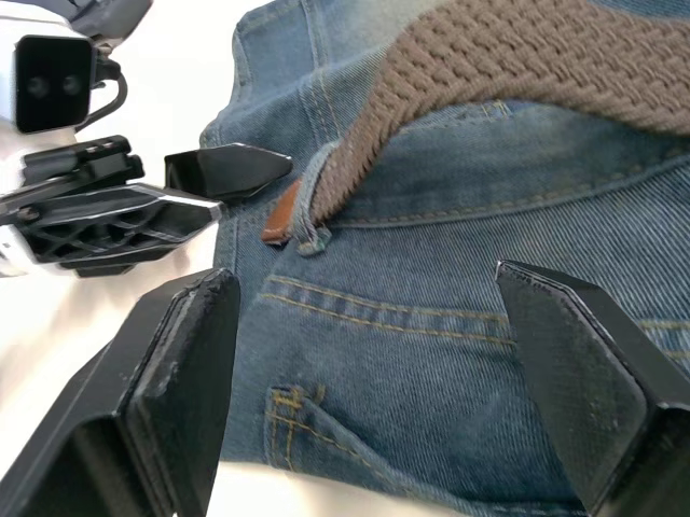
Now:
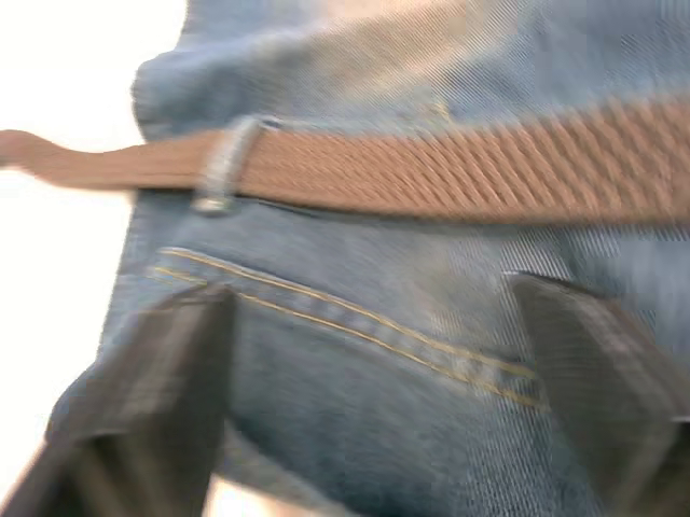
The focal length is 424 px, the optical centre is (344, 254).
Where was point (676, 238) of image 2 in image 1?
out of view
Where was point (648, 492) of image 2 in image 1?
on the gripper
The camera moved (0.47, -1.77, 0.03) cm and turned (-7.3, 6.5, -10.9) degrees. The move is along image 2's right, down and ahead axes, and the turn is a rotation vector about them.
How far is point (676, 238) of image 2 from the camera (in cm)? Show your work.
In image 1: out of view, so can't triangulate
Estimated depth ≈ 9.0 cm
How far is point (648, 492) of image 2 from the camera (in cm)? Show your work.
In image 1: it moves with the camera, so can't triangulate
Estimated depth ≈ 6.1 cm
